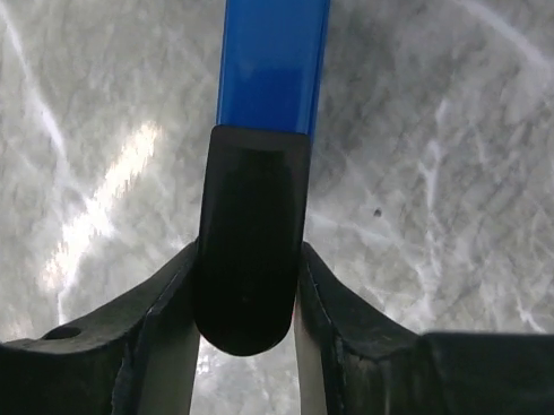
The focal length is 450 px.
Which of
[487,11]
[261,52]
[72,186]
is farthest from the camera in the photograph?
[72,186]

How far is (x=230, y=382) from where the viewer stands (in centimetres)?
21.0

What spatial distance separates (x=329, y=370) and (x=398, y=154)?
0.383 ft

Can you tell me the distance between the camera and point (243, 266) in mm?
120

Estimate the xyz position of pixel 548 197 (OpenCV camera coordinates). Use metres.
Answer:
(0.107, -0.004, 0.177)

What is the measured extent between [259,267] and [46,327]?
13.0cm

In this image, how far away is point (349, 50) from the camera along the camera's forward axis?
0.155m

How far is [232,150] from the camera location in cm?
11.4

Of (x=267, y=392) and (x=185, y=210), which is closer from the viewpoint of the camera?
(x=185, y=210)

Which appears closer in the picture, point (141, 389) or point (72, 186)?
point (141, 389)

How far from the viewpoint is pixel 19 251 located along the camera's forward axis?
182mm

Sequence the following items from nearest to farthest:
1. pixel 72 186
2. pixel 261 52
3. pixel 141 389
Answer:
pixel 141 389
pixel 261 52
pixel 72 186

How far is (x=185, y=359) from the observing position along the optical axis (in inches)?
4.43

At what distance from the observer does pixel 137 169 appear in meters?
0.170

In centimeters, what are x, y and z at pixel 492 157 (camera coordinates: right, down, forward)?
(8.2, -1.9, 17.0)

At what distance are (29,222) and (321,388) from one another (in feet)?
0.492

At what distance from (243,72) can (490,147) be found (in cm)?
10.5

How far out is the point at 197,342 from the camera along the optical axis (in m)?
0.131

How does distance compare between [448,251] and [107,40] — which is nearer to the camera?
[107,40]

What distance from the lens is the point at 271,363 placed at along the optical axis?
8.10 inches

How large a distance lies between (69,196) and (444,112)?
0.147 meters

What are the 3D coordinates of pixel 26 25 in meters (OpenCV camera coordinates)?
(-0.087, -0.063, 0.149)
